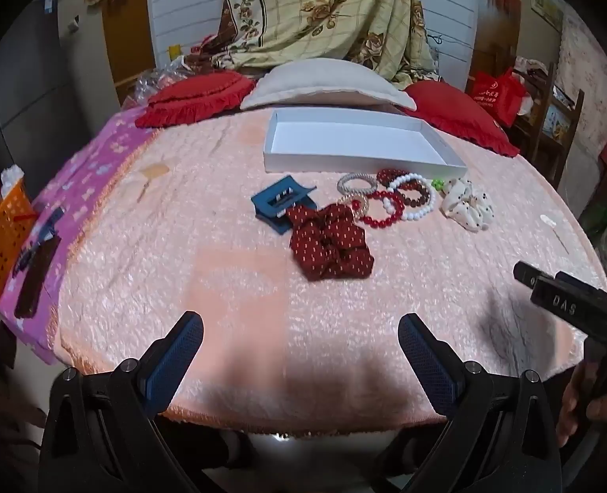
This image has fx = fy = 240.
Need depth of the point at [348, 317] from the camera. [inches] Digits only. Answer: 8.1
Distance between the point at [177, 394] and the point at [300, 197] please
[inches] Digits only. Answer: 9.1
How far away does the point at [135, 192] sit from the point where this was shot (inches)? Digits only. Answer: 12.9
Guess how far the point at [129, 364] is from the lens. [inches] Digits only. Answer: 2.5
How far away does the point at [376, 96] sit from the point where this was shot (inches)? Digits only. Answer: 18.7
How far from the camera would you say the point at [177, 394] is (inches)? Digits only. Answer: 6.0
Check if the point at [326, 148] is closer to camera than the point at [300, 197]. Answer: no
